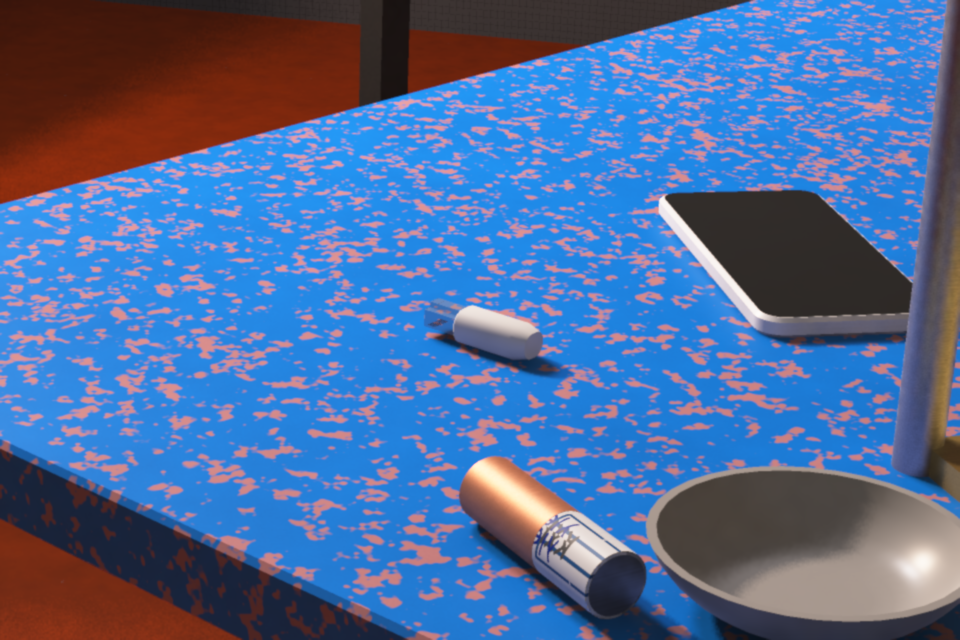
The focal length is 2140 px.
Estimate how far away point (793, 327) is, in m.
0.81
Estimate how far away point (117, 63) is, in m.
3.91
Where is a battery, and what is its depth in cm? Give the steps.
Location: (553, 537)
Opposite edges: (531, 565), (573, 508)
Apparent size = sqrt((573 - 531)^2 + (565 - 508)^2) = 71 px
Actual size: about 2.0 cm
Distance = focal length * actual size / apparent size = 2140 * 2.0 / 71 = 60.3 cm
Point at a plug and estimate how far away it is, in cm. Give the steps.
Location: (485, 329)
Opposite edges: (476, 347), (488, 310)
Apparent size = sqrt((488 - 476)^2 + (347 - 310)^2) = 39 px
Actual size: about 1.4 cm
Distance = focal length * actual size / apparent size = 2140 * 1.4 / 39 = 76.8 cm
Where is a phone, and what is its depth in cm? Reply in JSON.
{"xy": [791, 262], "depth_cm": 86.5}
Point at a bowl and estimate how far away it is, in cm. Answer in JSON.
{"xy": [809, 552], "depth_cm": 63.7}
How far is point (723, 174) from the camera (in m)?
1.00
